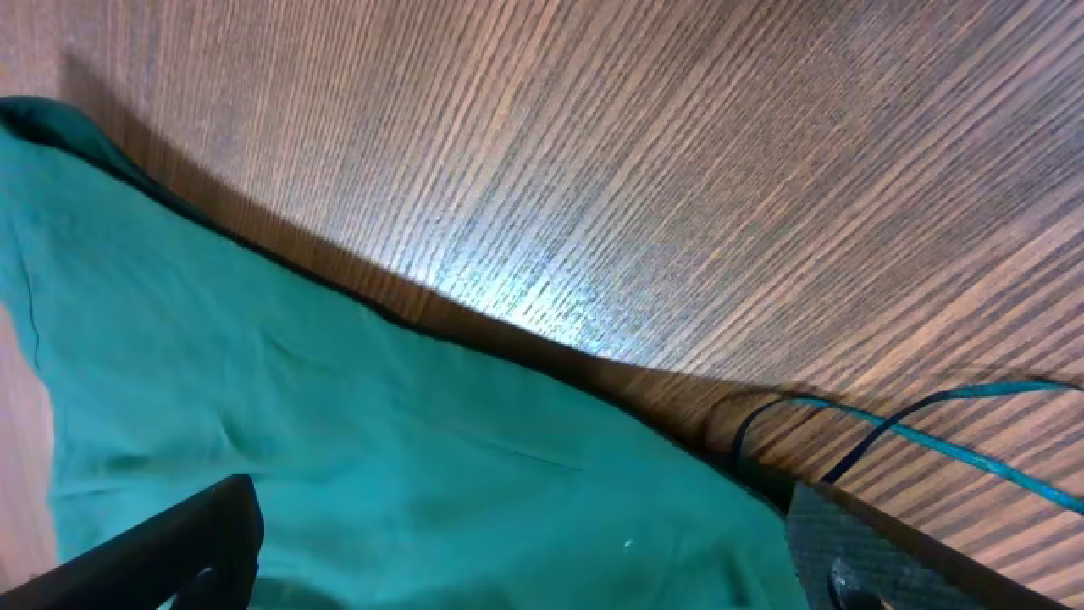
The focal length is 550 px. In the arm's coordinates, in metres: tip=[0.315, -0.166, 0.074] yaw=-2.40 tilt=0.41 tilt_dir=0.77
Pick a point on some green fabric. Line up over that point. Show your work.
Green fabric: at (464, 488)
Spot straight below the gripper: (650, 309)
Error right in the image ≈ -0.070 m
Error up in the image ≈ -0.099 m
Image right, in the arm's axes = (cos(yaw), sin(yaw)) = (cos(-2.40), sin(-2.40)) = (-0.737, -0.675)
Image up, in the arm's axes = (-sin(yaw), cos(yaw)) = (0.675, -0.737)
Move = error right × image right + error up × image up = -0.070 × (-0.737, -0.675) + (-0.099) × (0.675, -0.737) = (-0.015, 0.120) m
New position = tip + move = (0.315, -0.166) + (-0.015, 0.120) = (0.300, -0.046) m
Distance to move = √((-0.015)² + 0.120²) = 0.121 m
Lined up before the move (within 0.02 m)? 0.121 ≥ 0.02, so no
